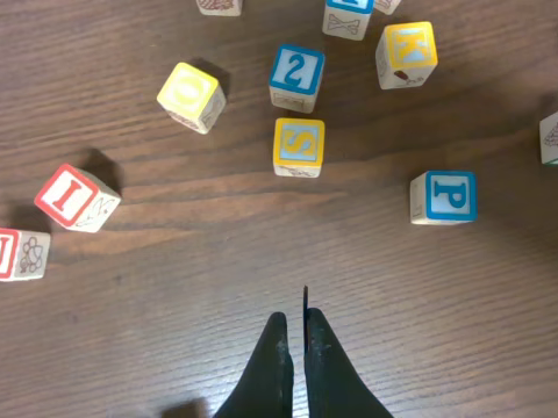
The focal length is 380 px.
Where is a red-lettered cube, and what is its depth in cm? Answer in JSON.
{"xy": [76, 199], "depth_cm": 22.3}
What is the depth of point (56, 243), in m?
0.252
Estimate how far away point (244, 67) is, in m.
0.268
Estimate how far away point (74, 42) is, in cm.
27.3
